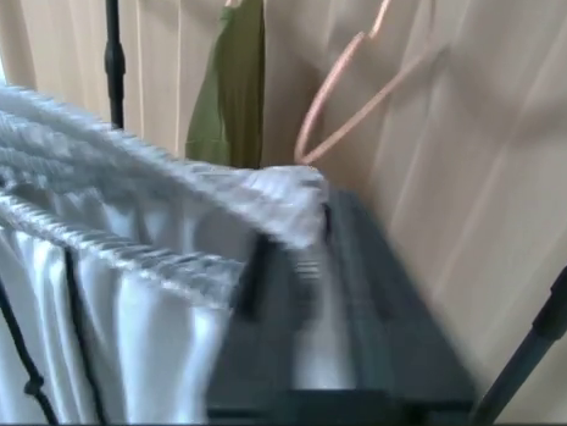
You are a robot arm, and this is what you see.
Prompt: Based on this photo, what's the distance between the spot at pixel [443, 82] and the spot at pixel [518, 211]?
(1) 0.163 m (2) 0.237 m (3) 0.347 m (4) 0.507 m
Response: 2

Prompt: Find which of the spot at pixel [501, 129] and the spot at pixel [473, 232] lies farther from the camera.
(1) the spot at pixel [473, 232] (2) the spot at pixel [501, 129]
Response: 1

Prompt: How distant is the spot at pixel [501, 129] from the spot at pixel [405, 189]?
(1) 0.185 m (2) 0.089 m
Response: 1

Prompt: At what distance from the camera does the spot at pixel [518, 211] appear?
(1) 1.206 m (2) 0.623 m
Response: 2

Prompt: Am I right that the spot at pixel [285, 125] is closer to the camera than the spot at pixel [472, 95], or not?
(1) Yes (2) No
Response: 2

